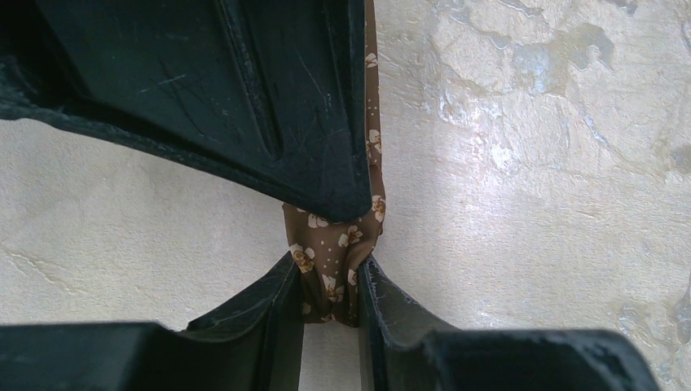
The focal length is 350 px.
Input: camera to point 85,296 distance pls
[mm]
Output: The camera is 155 millimeters from point 85,296.
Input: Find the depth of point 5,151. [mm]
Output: Point 5,151 sits about 161 millimeters away.
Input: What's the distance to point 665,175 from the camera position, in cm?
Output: Close to 15.5 centimeters.
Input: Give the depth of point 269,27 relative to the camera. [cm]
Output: It's about 7.5 centimeters away.
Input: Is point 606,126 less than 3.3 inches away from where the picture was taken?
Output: No.
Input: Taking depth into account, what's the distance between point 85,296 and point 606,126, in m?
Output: Close to 0.246 meters.
